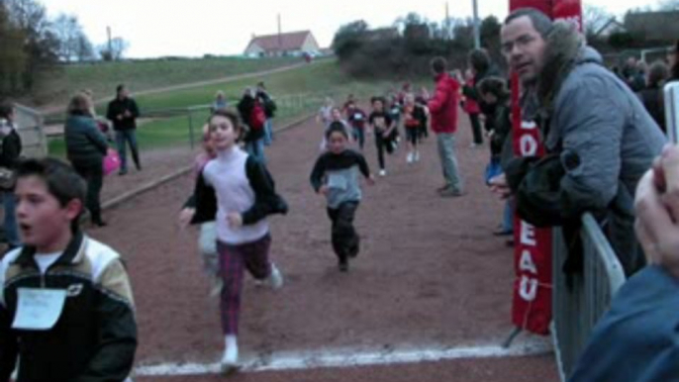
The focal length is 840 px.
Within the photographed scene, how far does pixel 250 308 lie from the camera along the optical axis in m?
7.25

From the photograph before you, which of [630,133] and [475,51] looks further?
[475,51]

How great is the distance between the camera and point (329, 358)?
5812mm

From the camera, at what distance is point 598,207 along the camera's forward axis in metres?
3.49

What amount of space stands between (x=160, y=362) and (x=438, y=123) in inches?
286

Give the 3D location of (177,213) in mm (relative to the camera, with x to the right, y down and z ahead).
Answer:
(-2552, 351, 13172)

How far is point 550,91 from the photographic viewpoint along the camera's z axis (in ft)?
12.5

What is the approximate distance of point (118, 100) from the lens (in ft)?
56.4

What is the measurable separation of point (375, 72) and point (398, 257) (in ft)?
194

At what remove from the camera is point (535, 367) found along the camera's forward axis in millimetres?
5336

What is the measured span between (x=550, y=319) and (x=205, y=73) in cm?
6836

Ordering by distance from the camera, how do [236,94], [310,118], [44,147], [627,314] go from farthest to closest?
[236,94]
[310,118]
[44,147]
[627,314]

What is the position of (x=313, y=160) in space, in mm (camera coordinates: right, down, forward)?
(-646, -743, 20562)

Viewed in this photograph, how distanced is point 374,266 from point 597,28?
5427cm

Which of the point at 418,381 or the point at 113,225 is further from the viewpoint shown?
the point at 113,225

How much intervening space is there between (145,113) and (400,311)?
78.7ft

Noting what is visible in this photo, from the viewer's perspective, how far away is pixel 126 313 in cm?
312

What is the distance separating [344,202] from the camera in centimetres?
834

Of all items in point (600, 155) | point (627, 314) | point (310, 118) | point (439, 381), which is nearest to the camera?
point (627, 314)

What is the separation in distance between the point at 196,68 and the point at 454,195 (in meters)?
62.4

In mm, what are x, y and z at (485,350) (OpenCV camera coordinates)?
(996, 1091, 5699)

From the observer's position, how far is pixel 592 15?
200ft

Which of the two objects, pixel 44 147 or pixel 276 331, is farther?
pixel 44 147
